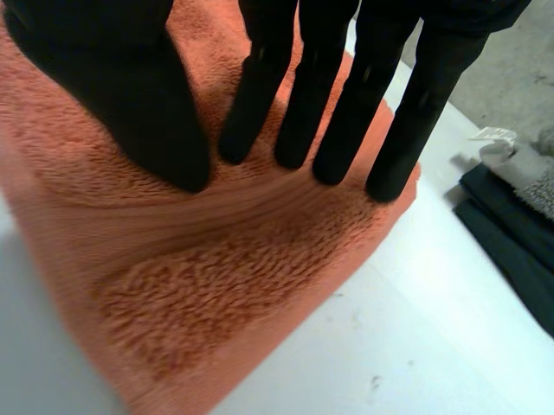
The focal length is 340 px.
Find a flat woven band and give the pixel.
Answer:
[243,212]

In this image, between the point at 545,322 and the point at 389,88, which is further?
the point at 389,88

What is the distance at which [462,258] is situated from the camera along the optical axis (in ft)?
0.74

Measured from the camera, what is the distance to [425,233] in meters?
0.22

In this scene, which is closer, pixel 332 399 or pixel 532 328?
pixel 332 399

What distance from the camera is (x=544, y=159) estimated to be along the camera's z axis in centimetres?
22.5

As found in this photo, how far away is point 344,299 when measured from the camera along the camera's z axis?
0.474 feet

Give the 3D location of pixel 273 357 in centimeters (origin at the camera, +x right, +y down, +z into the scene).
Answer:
(0.0, 5.1, 11.3)

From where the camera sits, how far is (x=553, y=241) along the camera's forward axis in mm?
223

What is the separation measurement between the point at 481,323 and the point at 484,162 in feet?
0.54

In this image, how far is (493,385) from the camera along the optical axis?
0.528 feet

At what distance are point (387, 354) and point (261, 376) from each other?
5.9 centimetres

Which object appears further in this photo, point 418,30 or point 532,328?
point 418,30

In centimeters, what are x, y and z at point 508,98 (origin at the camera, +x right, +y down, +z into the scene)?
(38.5, -17.5, 55.4)

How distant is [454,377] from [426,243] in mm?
83

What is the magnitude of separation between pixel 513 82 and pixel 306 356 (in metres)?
0.62

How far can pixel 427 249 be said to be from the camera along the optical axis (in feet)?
0.68

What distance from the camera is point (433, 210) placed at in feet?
0.81
